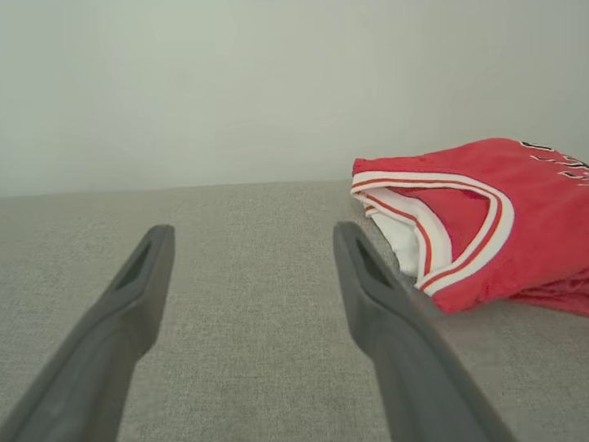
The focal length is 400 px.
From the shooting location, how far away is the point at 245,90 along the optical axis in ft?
1.797

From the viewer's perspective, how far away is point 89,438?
0.058 m

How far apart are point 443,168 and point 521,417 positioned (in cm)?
19.8

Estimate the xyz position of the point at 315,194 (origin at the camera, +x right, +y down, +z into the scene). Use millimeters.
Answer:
(21, -29, 421)

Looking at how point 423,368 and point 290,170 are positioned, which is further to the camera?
point 290,170

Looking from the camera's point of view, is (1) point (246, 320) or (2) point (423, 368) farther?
(1) point (246, 320)

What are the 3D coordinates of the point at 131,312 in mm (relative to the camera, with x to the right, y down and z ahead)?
(-33, 19, 79)

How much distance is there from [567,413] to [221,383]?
187 millimetres

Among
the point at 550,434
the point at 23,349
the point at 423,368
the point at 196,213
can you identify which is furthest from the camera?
the point at 196,213

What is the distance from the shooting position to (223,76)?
1.760 ft

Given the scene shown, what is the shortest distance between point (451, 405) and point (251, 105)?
537mm

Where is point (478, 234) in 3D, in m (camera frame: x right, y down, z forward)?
(0.118, 0.009, 0.262)

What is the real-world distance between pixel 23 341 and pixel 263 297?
6.32 inches

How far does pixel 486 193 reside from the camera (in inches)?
11.37

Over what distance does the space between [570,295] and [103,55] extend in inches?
22.49

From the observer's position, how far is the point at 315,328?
258 mm

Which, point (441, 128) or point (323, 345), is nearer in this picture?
point (323, 345)

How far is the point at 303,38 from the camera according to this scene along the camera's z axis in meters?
0.519

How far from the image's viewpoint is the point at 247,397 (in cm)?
21.6

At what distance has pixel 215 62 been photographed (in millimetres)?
527

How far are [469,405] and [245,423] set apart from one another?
169mm

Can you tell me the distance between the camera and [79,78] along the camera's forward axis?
1.729 ft

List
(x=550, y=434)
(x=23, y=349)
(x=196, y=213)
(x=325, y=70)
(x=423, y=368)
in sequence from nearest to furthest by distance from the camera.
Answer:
(x=423, y=368)
(x=550, y=434)
(x=23, y=349)
(x=196, y=213)
(x=325, y=70)
